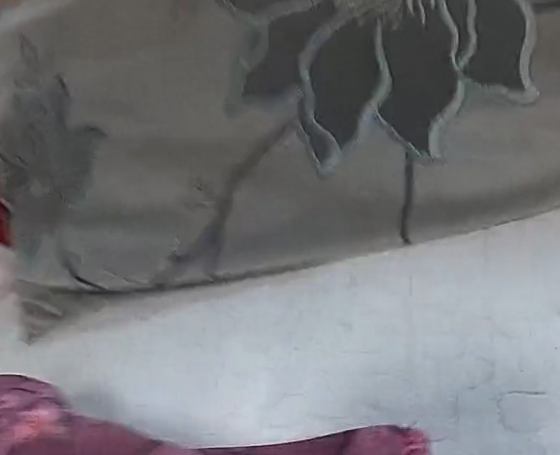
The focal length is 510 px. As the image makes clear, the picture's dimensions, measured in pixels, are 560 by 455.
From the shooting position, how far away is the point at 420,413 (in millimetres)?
177

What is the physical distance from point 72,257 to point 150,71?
0.471 feet

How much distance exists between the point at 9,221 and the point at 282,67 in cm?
27.9

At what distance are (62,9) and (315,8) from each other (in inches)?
7.46

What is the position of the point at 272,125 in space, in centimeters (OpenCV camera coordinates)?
(-0.3, -5.6, 27.6)

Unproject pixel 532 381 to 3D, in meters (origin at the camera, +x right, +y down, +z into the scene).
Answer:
(0.093, 0.050, 0.166)

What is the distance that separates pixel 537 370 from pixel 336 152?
14.7 centimetres

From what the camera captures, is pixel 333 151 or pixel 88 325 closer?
pixel 333 151

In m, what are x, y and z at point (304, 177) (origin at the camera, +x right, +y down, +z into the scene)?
(0.013, -0.027, 0.274)

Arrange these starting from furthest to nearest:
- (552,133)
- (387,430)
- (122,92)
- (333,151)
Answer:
(122,92) > (333,151) > (552,133) > (387,430)

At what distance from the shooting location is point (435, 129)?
243 mm

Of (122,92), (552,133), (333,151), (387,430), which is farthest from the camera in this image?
(122,92)

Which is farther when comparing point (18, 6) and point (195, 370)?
point (18, 6)

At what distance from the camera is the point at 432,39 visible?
233mm

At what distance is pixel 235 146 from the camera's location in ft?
0.941

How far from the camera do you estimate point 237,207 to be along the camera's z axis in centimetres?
29.1

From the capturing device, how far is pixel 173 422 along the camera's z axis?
0.757 feet

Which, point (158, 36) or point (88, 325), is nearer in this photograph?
point (158, 36)

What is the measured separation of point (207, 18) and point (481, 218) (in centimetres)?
18.3

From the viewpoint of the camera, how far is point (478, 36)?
22.4cm

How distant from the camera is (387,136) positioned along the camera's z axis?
253 millimetres

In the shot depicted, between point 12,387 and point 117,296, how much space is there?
14.4 centimetres

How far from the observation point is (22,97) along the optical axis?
13.98 inches
